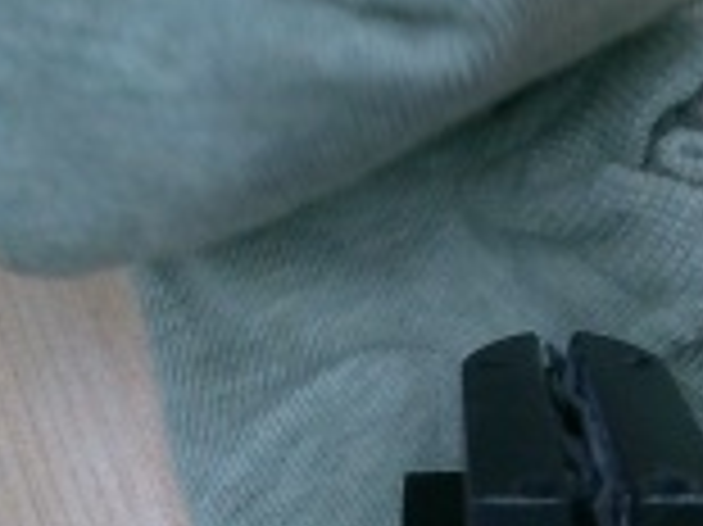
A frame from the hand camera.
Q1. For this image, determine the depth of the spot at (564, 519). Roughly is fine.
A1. 6 cm

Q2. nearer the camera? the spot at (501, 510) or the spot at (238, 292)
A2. The spot at (501, 510)

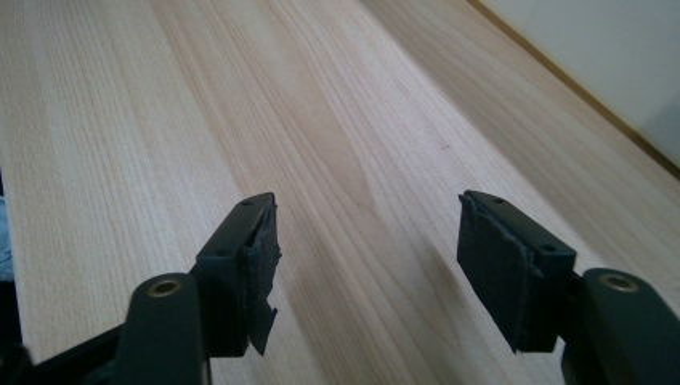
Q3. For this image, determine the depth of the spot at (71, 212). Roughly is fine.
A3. 13 cm

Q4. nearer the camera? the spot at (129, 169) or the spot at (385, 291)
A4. The spot at (385, 291)

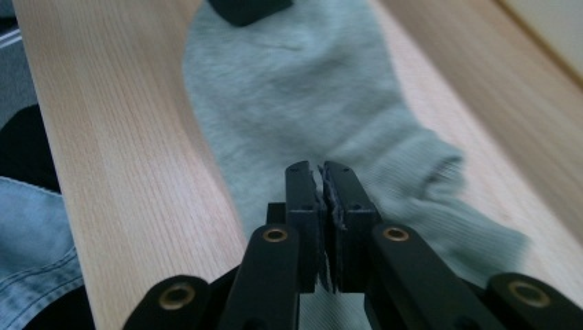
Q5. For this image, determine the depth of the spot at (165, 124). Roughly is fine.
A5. 14 cm

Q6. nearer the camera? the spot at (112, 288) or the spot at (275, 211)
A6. The spot at (275, 211)

